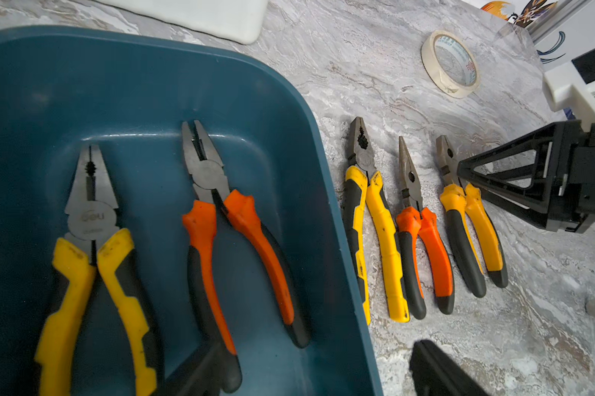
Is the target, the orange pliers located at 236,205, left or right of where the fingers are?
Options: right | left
left
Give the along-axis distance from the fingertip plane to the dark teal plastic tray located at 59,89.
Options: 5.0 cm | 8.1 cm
8.1 cm
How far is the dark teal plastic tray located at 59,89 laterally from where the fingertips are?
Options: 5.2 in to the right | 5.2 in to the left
5.2 in to the left
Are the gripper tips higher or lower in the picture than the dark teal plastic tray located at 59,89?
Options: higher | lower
lower
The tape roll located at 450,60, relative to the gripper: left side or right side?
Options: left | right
right
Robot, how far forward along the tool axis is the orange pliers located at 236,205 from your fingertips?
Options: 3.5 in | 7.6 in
3.5 in
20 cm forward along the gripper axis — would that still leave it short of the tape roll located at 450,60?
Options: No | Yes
Yes
